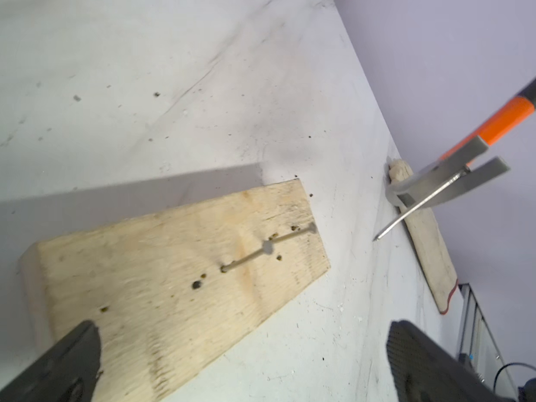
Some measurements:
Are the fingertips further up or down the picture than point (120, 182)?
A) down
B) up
A
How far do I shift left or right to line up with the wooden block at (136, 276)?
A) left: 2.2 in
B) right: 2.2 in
A
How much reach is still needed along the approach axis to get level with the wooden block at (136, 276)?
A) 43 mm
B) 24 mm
A
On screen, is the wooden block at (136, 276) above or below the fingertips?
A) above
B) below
A
